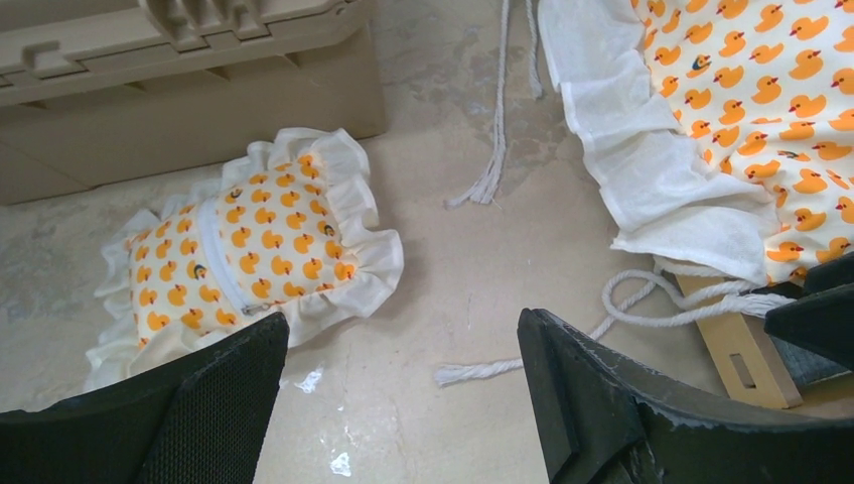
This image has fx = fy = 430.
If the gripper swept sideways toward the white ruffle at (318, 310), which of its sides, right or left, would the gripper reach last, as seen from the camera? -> left
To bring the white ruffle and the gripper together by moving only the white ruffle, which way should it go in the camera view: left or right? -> right
